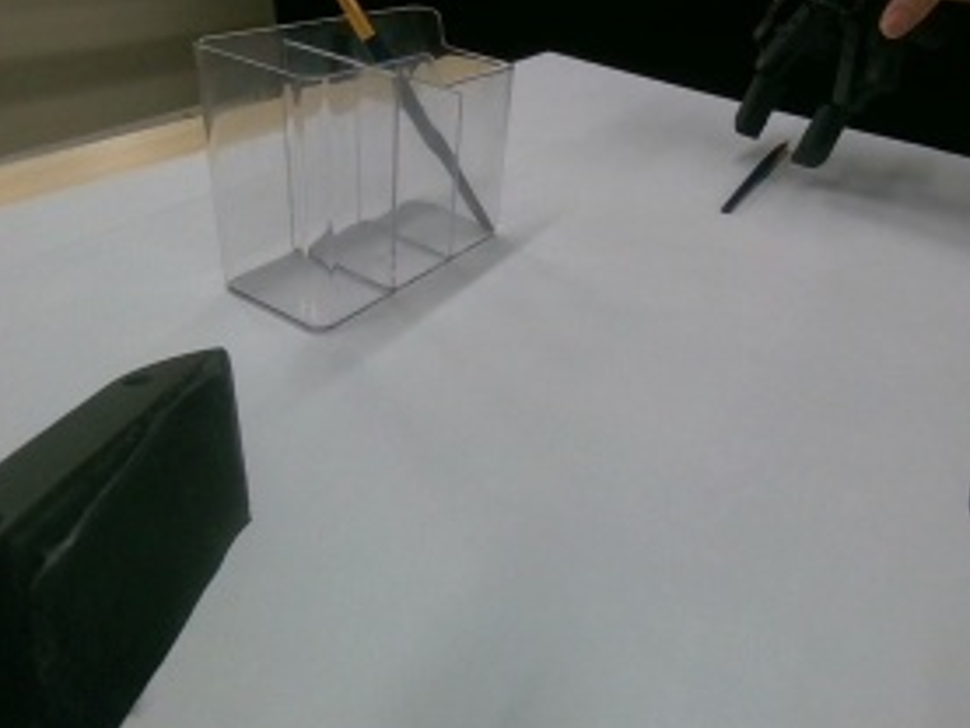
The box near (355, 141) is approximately 5.1 in in width.
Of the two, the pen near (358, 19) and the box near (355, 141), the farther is the pen.
